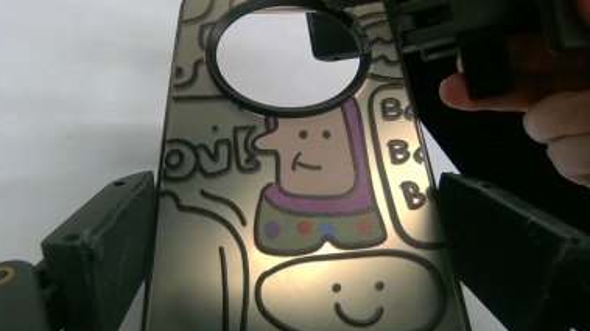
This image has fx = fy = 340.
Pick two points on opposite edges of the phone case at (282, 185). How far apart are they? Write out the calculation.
Real size ≈ 7.2 cm
Endpoints: (159, 185), (431, 186)
Size in pixels = √((431 - 159)² + (186 - 185)²) = 272 px
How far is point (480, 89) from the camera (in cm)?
17.9
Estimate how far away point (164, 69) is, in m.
0.202
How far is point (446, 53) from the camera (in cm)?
18.2
